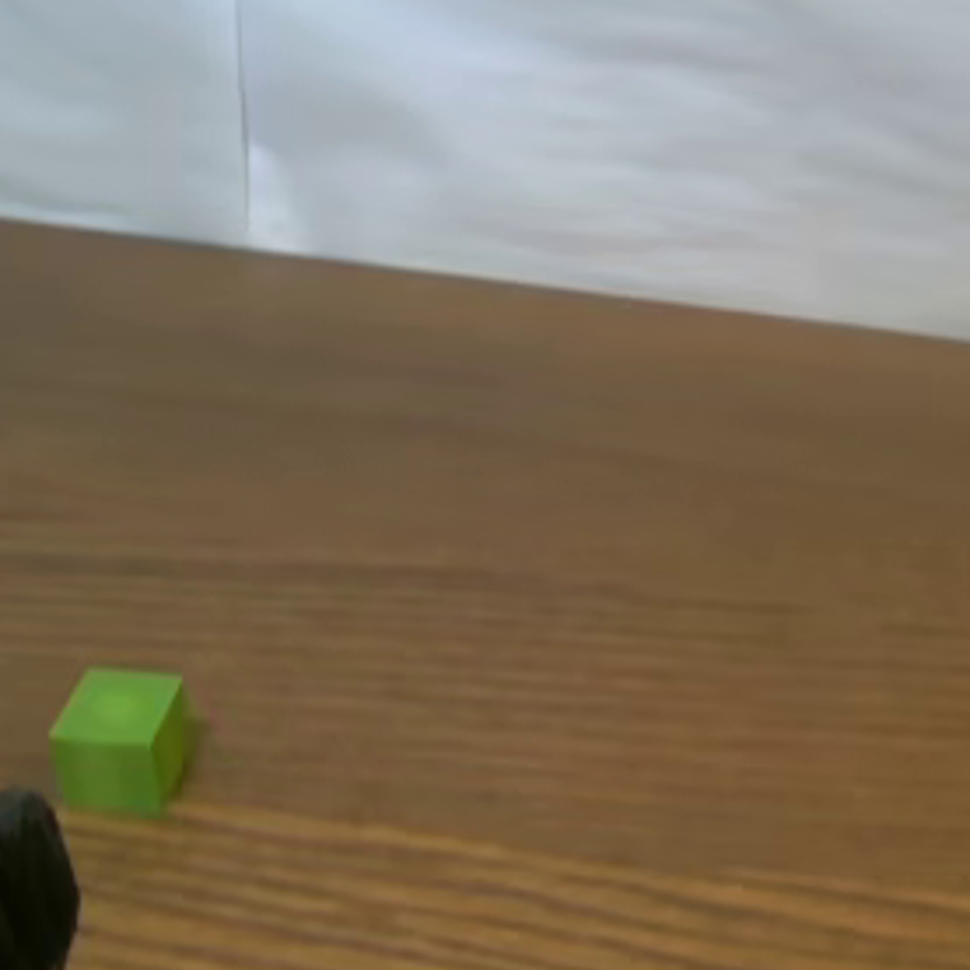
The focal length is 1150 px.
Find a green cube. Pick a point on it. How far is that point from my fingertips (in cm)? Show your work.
Where the fingertips would meet: pixel (628, 862), depth ≈ 9.9 cm
Green cube: pixel (120, 726), depth ≈ 30.2 cm
Ahead = object depth - fingertip depth = 30.2 - 9.9 = 20.3 cm
Right of the fingertips ≈ -13.4 cm
Down from the fingertips ≈ 2.7 cm
Straight-line distance = √(ahead² + right² + down²) = √(20.3² + (-13.4)² + 2.7²) = 24.5 cm
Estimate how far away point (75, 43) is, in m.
0.585
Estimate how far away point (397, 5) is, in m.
0.566
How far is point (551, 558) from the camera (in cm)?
42.4
